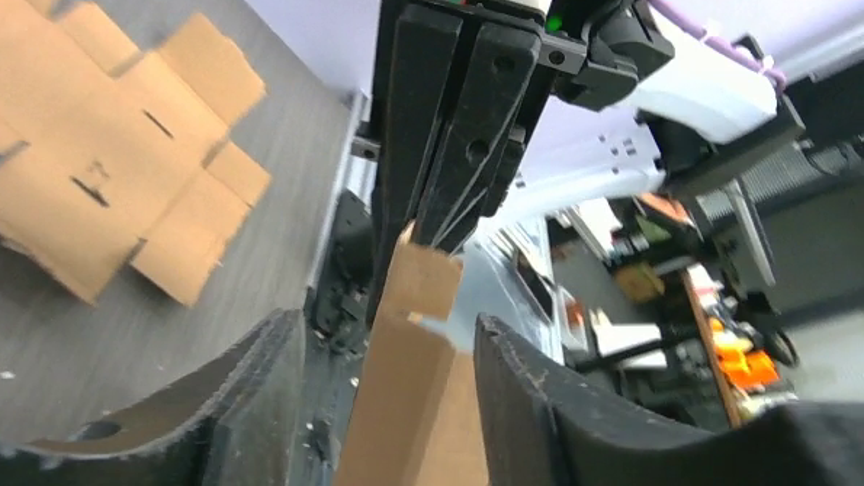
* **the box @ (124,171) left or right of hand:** Left.
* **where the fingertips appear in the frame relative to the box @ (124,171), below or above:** Below.
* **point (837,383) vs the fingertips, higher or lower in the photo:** Lower.
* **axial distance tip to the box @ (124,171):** 0.250 metres.
